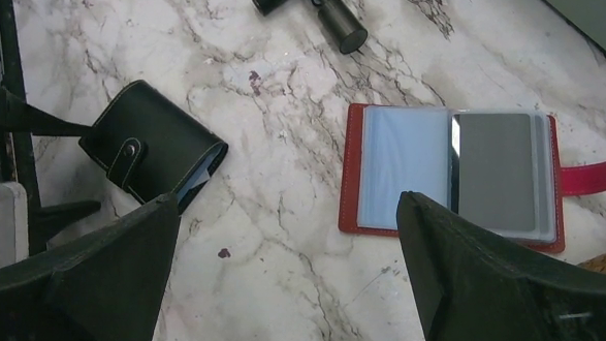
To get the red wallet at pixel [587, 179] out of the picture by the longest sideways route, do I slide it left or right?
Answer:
Left
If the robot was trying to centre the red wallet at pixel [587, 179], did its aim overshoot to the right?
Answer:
No
